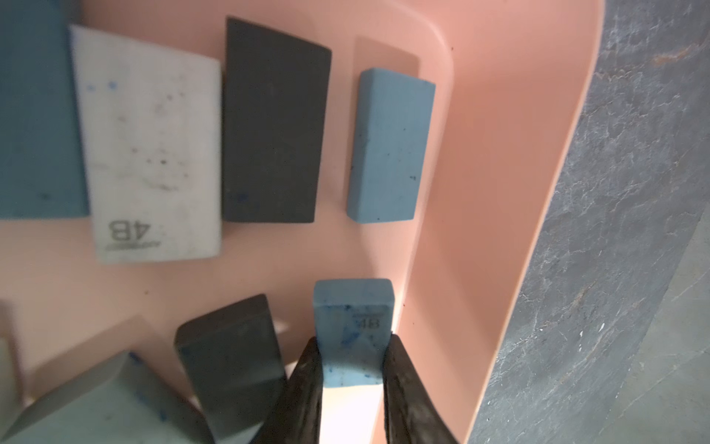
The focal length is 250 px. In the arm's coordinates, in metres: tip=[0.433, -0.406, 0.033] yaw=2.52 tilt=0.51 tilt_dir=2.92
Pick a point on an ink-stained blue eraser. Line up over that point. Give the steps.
Ink-stained blue eraser: pixel (117, 404)
Going straight down, the gripper lands at: (354, 353)
Gap right in the image ~ -0.065 m
Gap up in the image ~ 0.016 m, after correcting for the viewing angle (in raw pixels, the point is below the landing spot)
Image right, in the arm's axes = (cos(yaw), sin(yaw)) = (cos(2.52), sin(2.52)) = (-0.813, 0.582)
Image up, in the arm's axes = (-sin(yaw), cos(yaw)) = (-0.582, -0.813)
Move = gap right * image right + gap up * image up = -0.065 * (-0.813, 0.582) + 0.016 * (-0.582, -0.813) = (0.044, -0.051) m
New position = tip + move = (0.433, -0.406) + (0.044, -0.051) = (0.477, -0.457) m
Distance to move = sqrt(0.044**2 + (-0.051)**2) = 0.067 m
Lined up to begin with (within 0.02 m)? 0.067 >= 0.02, so no
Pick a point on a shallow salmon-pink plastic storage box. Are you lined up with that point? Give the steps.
Shallow salmon-pink plastic storage box: pixel (506, 56)
Going straight down, the gripper lands at: (354, 353)
Gap right in the image ~ 0.041 m
Gap up in the image ~ 0.095 m
Image right, in the arm's axes = (cos(yaw), sin(yaw)) = (cos(2.52), sin(2.52)) = (-0.813, 0.582)
Image up, in the arm's axes = (-sin(yaw), cos(yaw)) = (-0.582, -0.813)
Move = gap right * image right + gap up * image up = 0.041 * (-0.813, 0.582) + 0.095 * (-0.582, -0.813) = (-0.089, -0.053) m
New position = tip + move = (0.433, -0.406) + (-0.089, -0.053) = (0.344, -0.459) m
Distance to move = sqrt((-0.089)**2 + (-0.053)**2) = 0.104 m
Lined up (within 0.02 m)? 0.104 >= 0.02, so no
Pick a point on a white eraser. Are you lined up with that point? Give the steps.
White eraser: pixel (149, 90)
Going straight down, the gripper lands at: (354, 353)
Gap right in the image ~ -0.047 m
Gap up in the image ~ 0.082 m
Image right, in the arm's axes = (cos(yaw), sin(yaw)) = (cos(2.52), sin(2.52)) = (-0.813, 0.582)
Image up, in the arm's axes = (-sin(yaw), cos(yaw)) = (-0.582, -0.813)
Move = gap right * image right + gap up * image up = -0.047 * (-0.813, 0.582) + 0.082 * (-0.582, -0.813) = (-0.010, -0.094) m
New position = tip + move = (0.433, -0.406) + (-0.010, -0.094) = (0.423, -0.500) m
Distance to move = sqrt((-0.010)**2 + (-0.094)**2) = 0.095 m
Lined up (within 0.02 m)? 0.095 >= 0.02, so no
